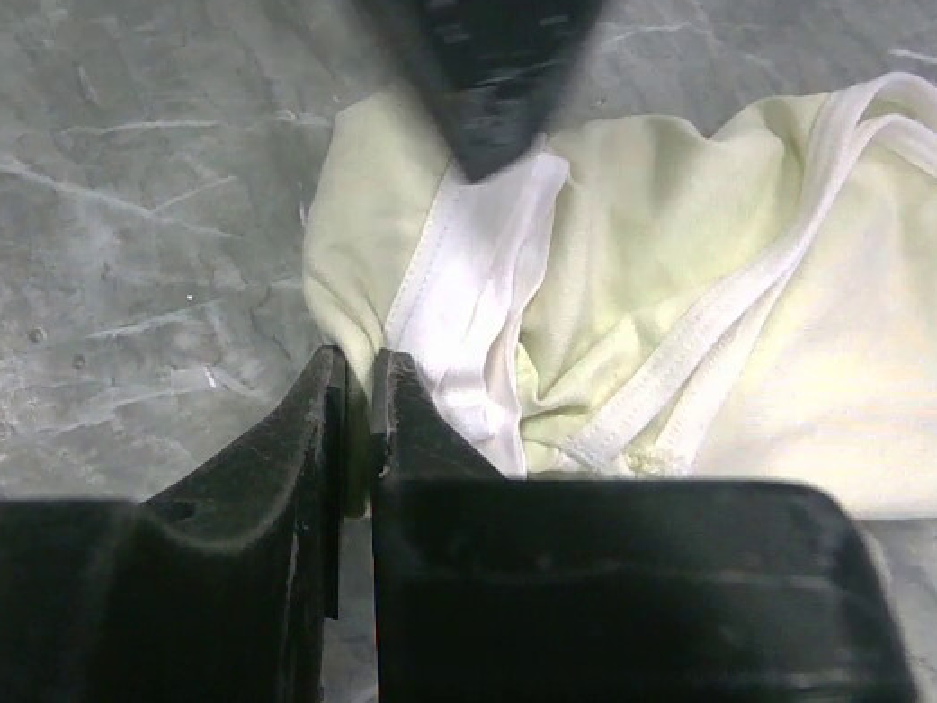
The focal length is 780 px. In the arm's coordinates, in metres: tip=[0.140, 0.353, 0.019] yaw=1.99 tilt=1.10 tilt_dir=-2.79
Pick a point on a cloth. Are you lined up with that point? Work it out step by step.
Cloth: pixel (792, 299)
Spot straight below the gripper: (364, 377)
Offset right in the picture ≈ 0.091 m
Offset up in the picture ≈ 0.017 m
Picture right, in the arm's axes = (cos(yaw), sin(yaw)) = (cos(1.99), sin(1.99)) = (-0.407, 0.913)
Picture up, in the arm's axes = (-sin(yaw), cos(yaw)) = (-0.913, -0.407)
Move = offset right * picture right + offset up * picture up = 0.091 * (-0.407, 0.913) + 0.017 * (-0.913, -0.407) = (-0.053, 0.076) m
New position = tip + move = (0.140, 0.353) + (-0.053, 0.076) = (0.087, 0.429) m
Distance to move = sqrt((-0.053)^2 + 0.076^2) = 0.093 m
Lined up (within 0.02 m)? 0.093 >= 0.02, so no
